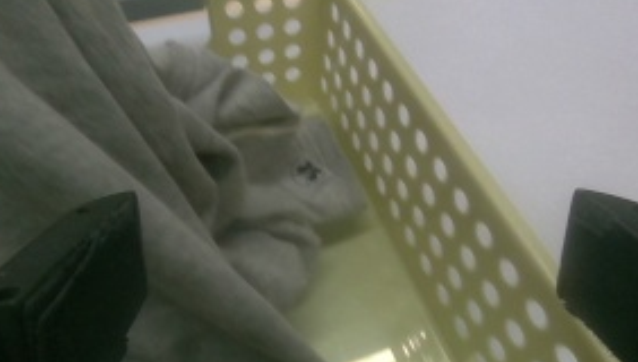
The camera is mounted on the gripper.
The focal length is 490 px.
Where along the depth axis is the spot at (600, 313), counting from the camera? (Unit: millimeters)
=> 85 mm
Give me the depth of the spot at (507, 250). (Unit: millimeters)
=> 164 mm
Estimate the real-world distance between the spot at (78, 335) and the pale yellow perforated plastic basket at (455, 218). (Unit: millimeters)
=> 148 mm
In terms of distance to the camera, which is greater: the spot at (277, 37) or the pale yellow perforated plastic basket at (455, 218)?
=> the spot at (277, 37)
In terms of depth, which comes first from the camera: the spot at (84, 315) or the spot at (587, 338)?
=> the spot at (84, 315)
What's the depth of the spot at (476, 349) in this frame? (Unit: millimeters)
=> 195 mm
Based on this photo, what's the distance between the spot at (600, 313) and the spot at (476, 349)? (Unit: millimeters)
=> 119 mm
